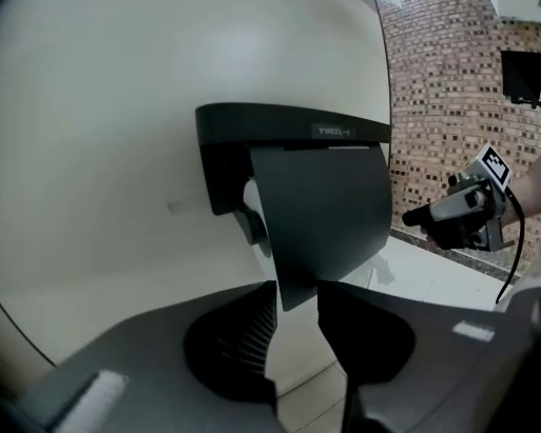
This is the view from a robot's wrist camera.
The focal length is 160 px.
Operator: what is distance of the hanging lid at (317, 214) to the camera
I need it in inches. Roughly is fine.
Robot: 4 in
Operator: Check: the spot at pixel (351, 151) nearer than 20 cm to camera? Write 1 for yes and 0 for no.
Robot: 1
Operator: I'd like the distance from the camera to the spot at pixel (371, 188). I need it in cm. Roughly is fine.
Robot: 12 cm
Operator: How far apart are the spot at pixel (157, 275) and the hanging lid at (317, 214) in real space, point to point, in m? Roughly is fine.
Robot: 0.21 m
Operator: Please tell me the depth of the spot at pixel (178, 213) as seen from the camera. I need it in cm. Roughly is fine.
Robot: 17 cm
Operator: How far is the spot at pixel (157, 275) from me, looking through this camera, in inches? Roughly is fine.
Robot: 7 in
